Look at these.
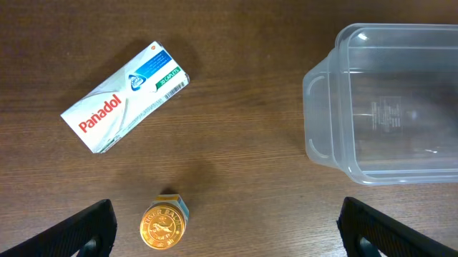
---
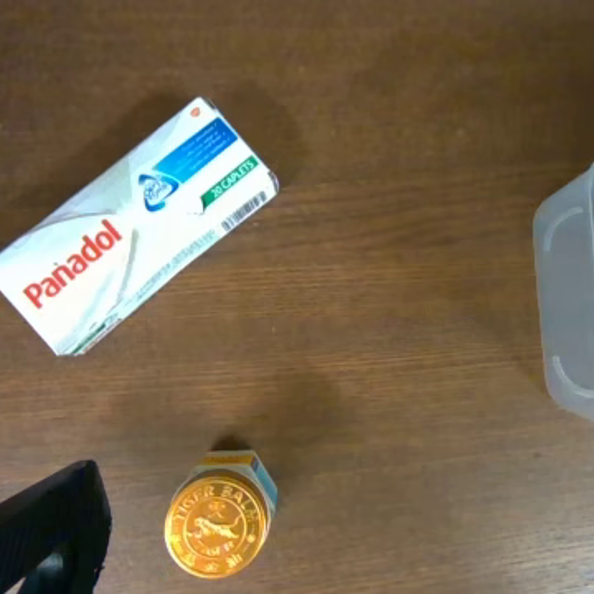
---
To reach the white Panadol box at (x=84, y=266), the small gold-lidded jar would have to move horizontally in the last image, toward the left.
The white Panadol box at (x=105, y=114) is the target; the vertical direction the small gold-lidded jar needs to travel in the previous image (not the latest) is up.
